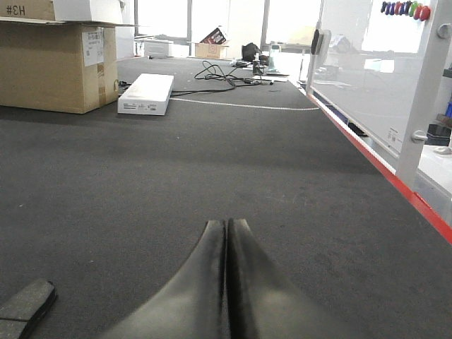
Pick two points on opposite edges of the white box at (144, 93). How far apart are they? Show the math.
Real size: about 14.4 cm
Edge pixels: (124, 93), (169, 95)
Size in the image = sqrt((169 - 124)^2 + (95 - 93)^2) = 45 px
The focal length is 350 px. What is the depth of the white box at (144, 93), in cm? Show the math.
Depth = focal length * real size / size in the image = 350 * 14.4 / 45 = 112.0 cm
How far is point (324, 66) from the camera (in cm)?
158.3
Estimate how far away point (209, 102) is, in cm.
133.1
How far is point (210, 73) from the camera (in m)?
2.129
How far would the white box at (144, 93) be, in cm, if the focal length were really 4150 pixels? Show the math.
Depth = focal length * real size / size in the image = 4150 * 14.4 / 45 = 1328.0 cm
